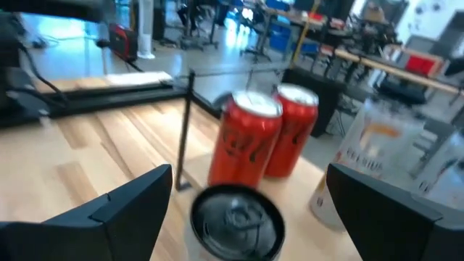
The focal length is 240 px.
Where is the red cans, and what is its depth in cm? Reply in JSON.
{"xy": [264, 138], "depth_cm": 24.0}
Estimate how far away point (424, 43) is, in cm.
265.8
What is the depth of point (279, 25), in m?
3.988
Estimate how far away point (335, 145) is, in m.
2.378
